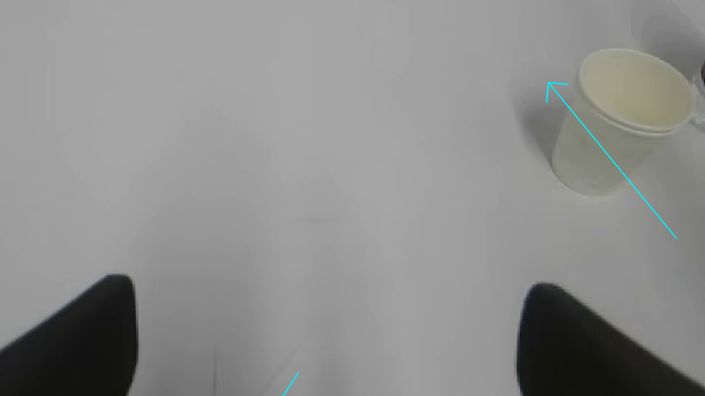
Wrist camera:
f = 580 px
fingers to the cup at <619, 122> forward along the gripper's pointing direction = 25.0 cm.
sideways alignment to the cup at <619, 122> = 17.8 cm right.
